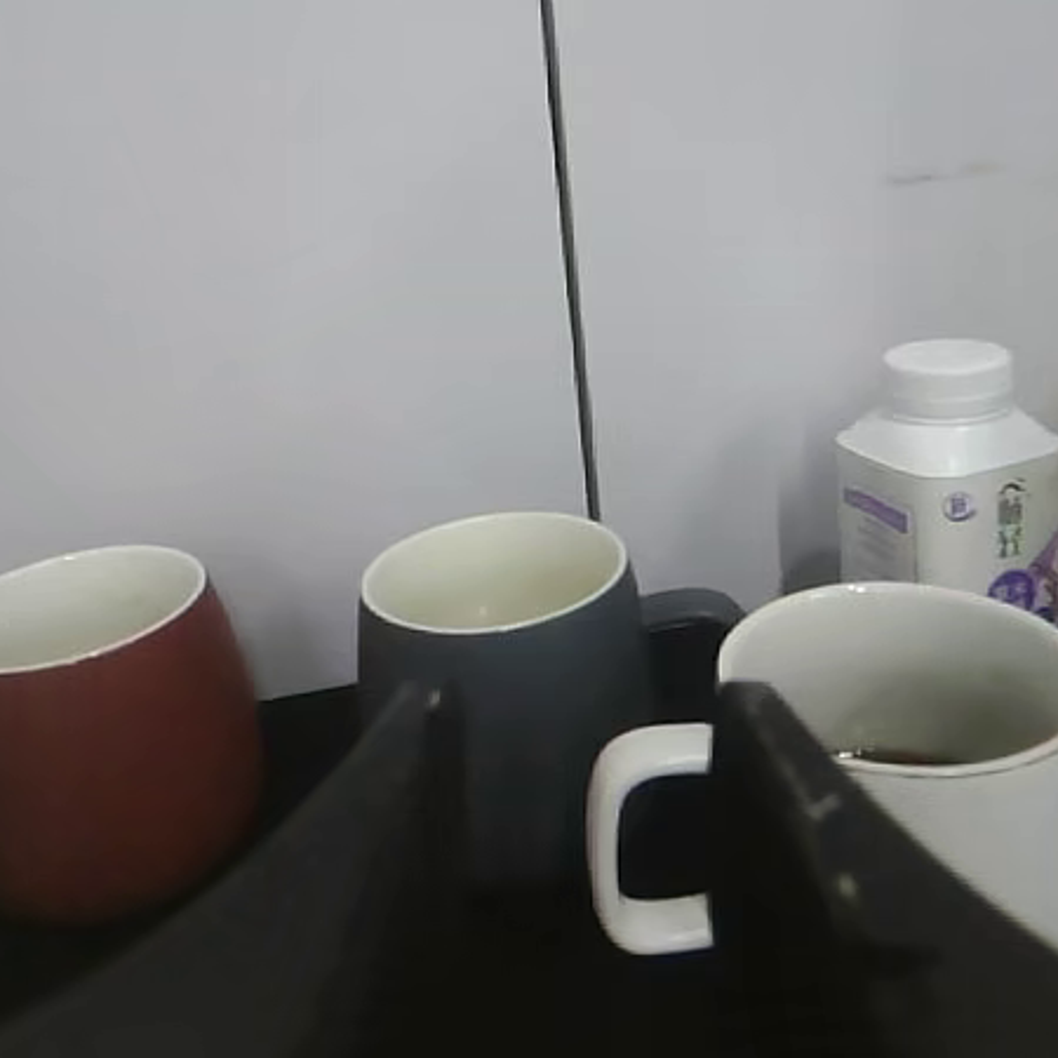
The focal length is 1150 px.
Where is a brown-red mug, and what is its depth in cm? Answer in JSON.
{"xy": [88, 687], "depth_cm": 31.2}
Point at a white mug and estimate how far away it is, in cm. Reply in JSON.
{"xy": [955, 682], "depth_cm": 26.4}
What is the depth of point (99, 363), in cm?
39.7
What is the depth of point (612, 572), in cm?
33.7
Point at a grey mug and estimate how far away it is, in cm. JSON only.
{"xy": [572, 652], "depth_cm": 30.6}
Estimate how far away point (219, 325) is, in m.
0.401
